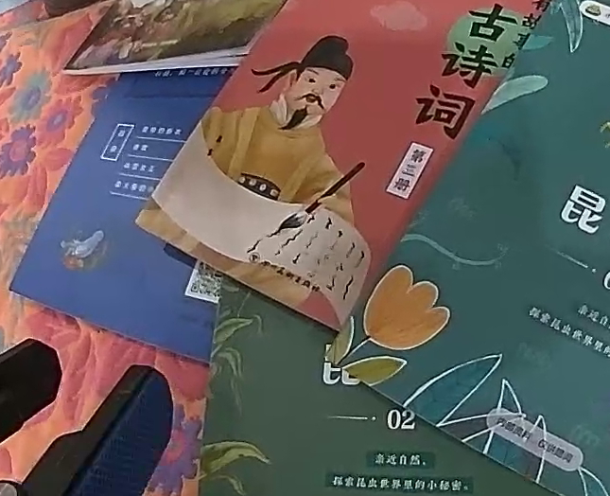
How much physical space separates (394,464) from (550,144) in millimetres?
147

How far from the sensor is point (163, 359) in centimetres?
27.4

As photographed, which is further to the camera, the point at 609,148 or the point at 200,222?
the point at 200,222

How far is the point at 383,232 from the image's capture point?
24.4cm

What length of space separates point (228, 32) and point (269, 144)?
9.4 cm

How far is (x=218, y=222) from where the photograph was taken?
27.0 cm

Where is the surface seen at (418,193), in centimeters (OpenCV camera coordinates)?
(4.8, -2.3, 24.6)

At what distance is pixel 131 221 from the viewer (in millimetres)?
310

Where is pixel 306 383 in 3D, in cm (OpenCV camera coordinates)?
(0.0, 5.6, 23.9)

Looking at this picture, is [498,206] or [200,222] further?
[200,222]

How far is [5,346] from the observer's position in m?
0.31

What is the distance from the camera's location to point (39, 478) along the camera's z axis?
0.271 feet

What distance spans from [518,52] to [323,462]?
0.20 metres

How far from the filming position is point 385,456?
0.713 ft

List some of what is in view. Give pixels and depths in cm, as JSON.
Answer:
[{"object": "blue book", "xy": [106, 204], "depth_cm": 32.1}, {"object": "red poetry book", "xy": [323, 130], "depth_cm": 27.2}]

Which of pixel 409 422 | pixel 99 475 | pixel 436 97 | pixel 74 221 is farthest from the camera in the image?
pixel 74 221

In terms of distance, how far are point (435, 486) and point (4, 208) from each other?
317 millimetres

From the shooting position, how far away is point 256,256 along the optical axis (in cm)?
25.8
